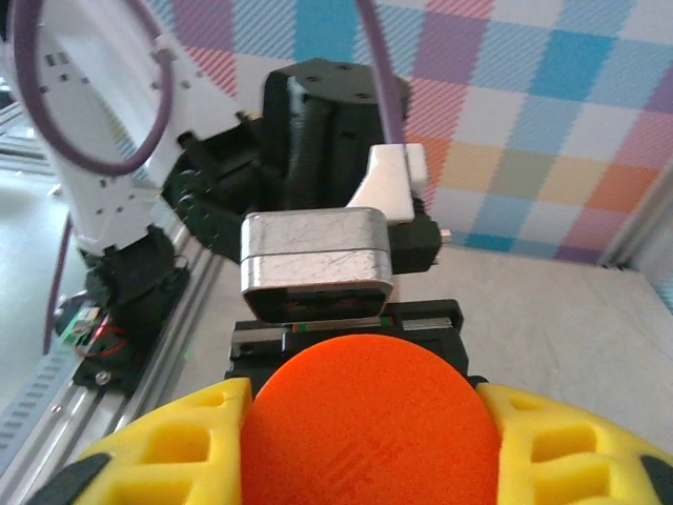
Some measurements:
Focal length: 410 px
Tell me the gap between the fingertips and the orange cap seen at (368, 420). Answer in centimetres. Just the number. 2.2
